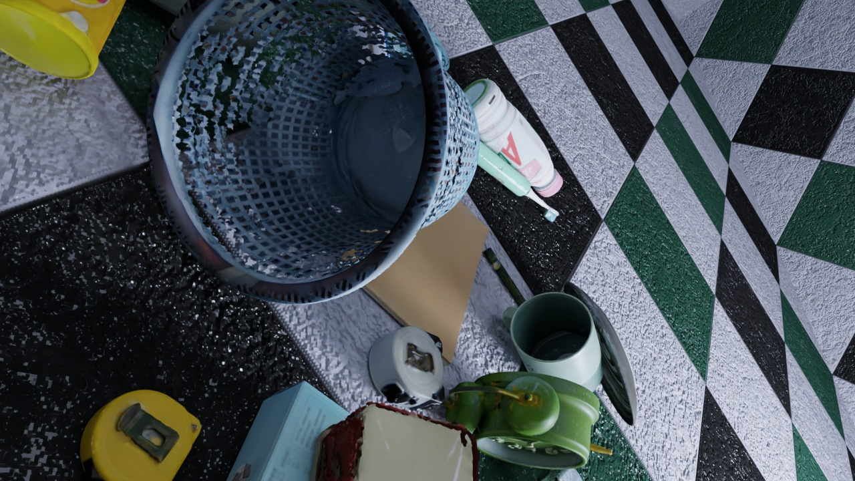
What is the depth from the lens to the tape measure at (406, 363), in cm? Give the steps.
Opposite edges: (409, 326), (409, 409)
Actual span across the view ≈ 7.1 cm
Apparent span = 409 - 326 = 83 px
Focal length ≈ 610 px
Distance = focal length * actual span / apparent span = 610 * 7.1 / 83 = 52.2 cm
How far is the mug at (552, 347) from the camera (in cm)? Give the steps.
Opposite edges: (511, 340), (599, 340)
Actual span across the view ≈ 9.5 cm
Apparent span = 599 - 511 = 88 px
Distance = focal length * actual span / apparent span = 610 * 9.5 / 88 = 65.9 cm
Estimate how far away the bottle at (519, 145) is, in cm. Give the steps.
Opposite edges: (466, 86), (557, 192)
Actual span across the view ≈ 19.1 cm
Apparent span = sqrt((557 - 466)^2 + (192 - 86)^2) = 140 px
Distance = focal length * actual span / apparent span = 610 * 19.1 / 140 = 83.2 cm
